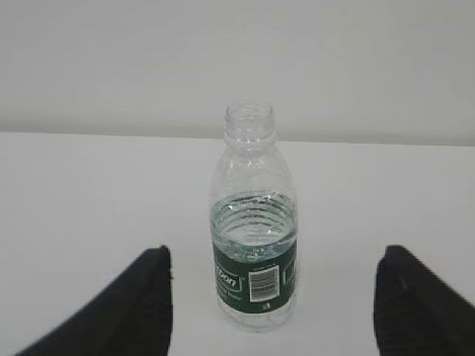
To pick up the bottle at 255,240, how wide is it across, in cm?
about 5.9 cm
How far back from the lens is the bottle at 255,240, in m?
about 0.324 m
